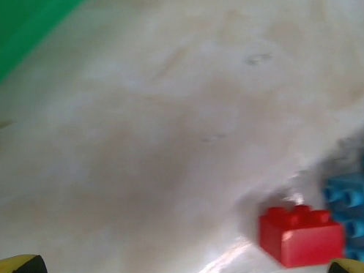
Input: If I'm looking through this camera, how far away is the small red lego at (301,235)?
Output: 13.7 centimetres
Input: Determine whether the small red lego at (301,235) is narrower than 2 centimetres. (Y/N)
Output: N
